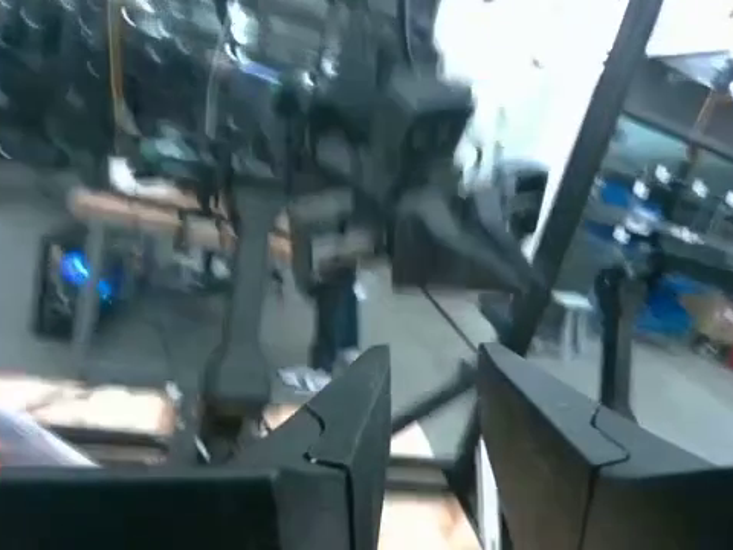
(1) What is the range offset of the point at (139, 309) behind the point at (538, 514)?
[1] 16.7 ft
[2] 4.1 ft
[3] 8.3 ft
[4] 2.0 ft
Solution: [3]
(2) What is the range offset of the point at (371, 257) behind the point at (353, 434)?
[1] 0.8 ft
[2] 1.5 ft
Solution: [1]
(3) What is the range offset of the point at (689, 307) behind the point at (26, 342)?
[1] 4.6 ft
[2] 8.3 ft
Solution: [2]
